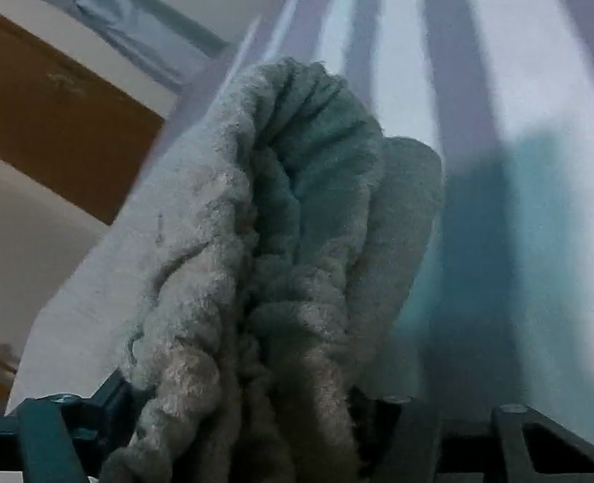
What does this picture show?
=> It shows a close-up of bunched grey fabric at a dark gripper, in front of a striped surface.
Less than 400cm from the camera: is that where point (36, 18) is?
=> yep
I wonder if the point located at (288, 253) is further away from the camera than point (176, 424).
=> yep
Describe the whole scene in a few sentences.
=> A piece of soft grey fabric with a gathered, ruffled edge is bunched up between the dark jaws of a gripper. Behind it is a surface with white and purplish-grey stripes, partly in shadow. A brown panel and pale walls can be seen at the upper left, and the view is tilted.
Please give distance of point (136, 38) from the point located at (288, 253). Measure in cm. Roughly is fine.
=> In the real scene, point (136, 38) and the point located at (288, 253) are separated by 163cm, point to point.
From where the camera is, is point (586, 26) the more distant one compared to point (136, 38)?
=> nope
